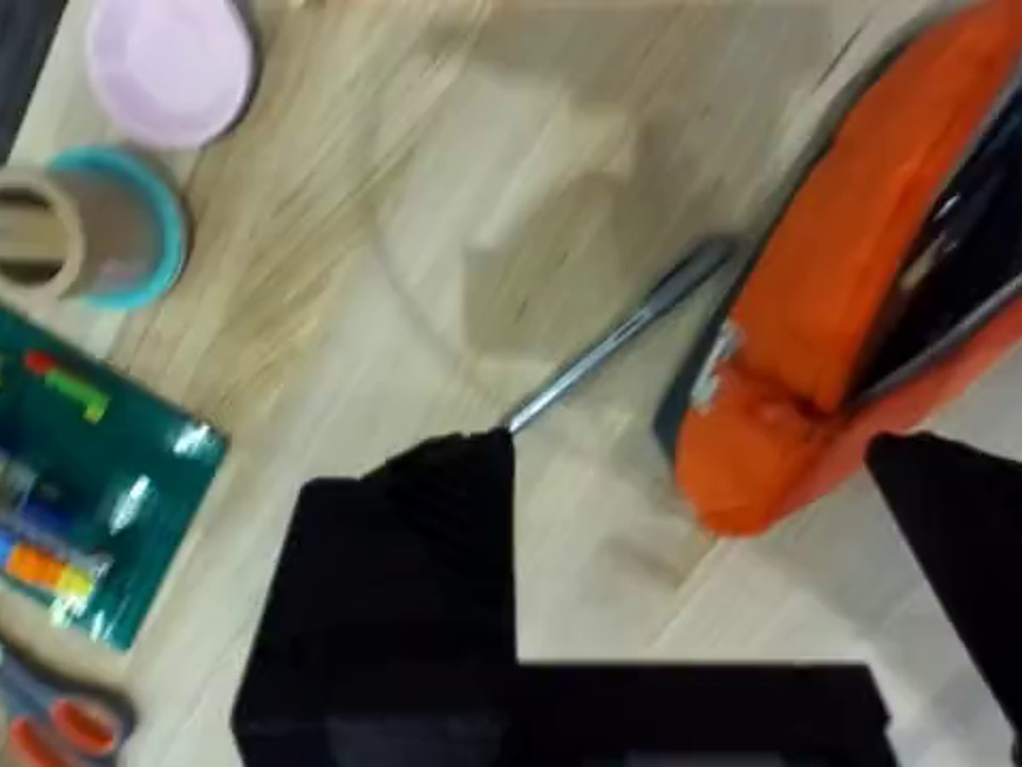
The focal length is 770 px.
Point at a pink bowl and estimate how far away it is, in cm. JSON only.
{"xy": [171, 52], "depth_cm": 35.8}
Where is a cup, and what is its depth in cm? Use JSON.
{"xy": [75, 224], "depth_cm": 32.4}
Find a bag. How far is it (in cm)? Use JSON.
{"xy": [863, 278], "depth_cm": 25.8}
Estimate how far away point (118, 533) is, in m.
0.441
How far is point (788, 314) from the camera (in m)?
0.287
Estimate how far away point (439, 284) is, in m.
0.378
